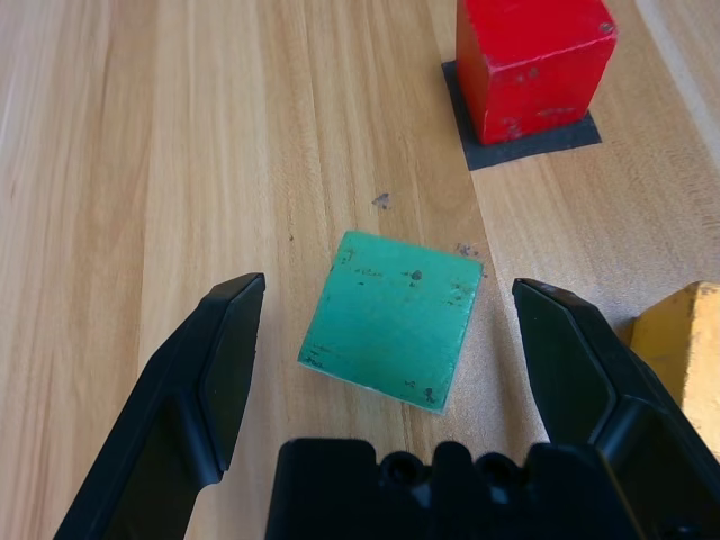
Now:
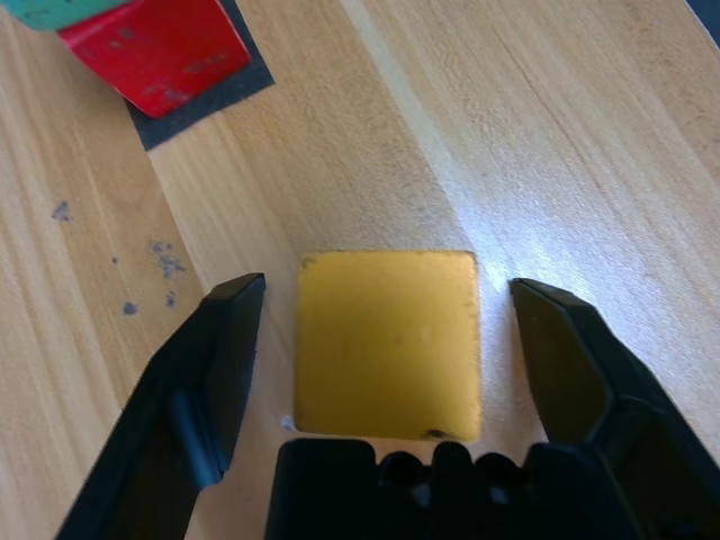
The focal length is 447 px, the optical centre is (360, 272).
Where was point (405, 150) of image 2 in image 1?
out of view
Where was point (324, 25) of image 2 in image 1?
[658, 105]
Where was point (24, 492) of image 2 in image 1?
[296, 424]
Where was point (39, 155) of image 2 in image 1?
[372, 152]
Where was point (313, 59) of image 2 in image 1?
[643, 130]
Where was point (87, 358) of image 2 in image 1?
hidden
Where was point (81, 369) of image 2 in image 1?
hidden
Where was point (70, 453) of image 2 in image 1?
[345, 405]
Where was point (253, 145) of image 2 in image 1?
[572, 188]
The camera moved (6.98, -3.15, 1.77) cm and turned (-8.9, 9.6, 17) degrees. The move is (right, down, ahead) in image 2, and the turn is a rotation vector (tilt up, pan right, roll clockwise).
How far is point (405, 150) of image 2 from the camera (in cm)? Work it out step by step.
Match in image 1: out of view, so can't triangulate
Depth by eye: about 13.9 cm
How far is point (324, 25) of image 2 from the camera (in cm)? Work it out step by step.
Match in image 1: (658, 105)
Lens distortion: small
Corrected for the turn = (658, 105) rotated by (8.9, -9.6, -17) degrees = (511, -32)
Disparity in x = 511 - 324 = 187 px
Pixels from centre = 511 - 360 = 151 px
Depth = (focal length * move right - pixels from centre * move ahead) / disparity = (447 * 6.98 - 151 * 1.77) / 187 = (3120.06 - 267.27) / 187 = 2852.79 / 187 = 15.3 cm
